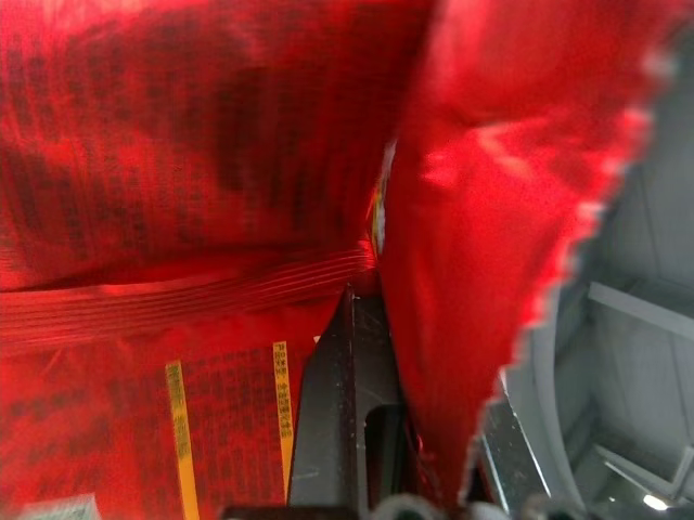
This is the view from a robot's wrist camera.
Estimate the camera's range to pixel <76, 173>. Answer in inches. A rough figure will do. 3 inches
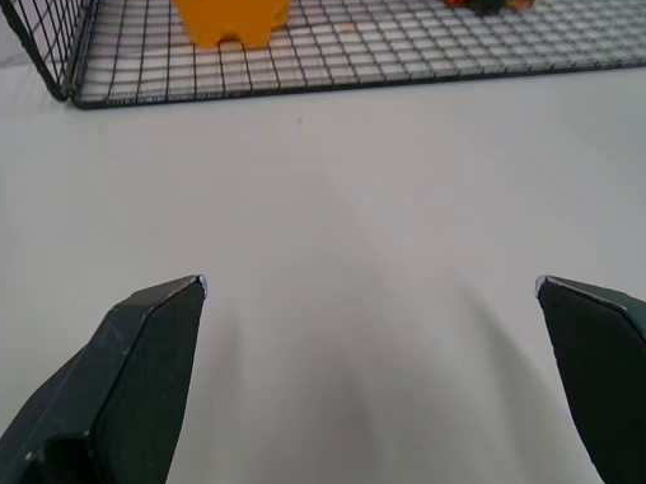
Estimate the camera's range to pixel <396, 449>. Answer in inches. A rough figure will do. 5 inches
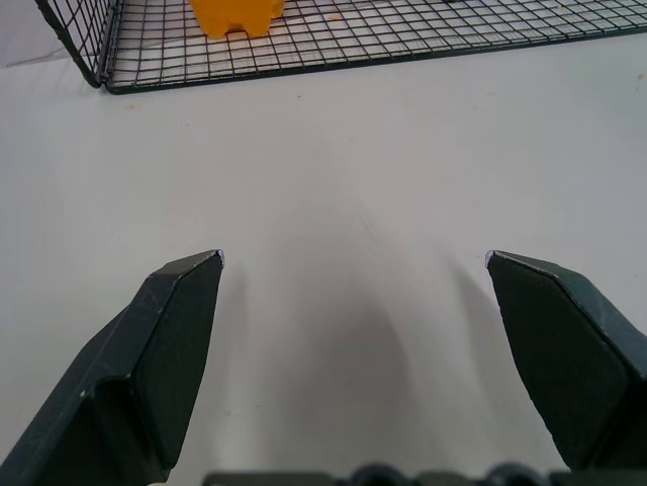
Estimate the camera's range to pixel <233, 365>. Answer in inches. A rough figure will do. 5 inches
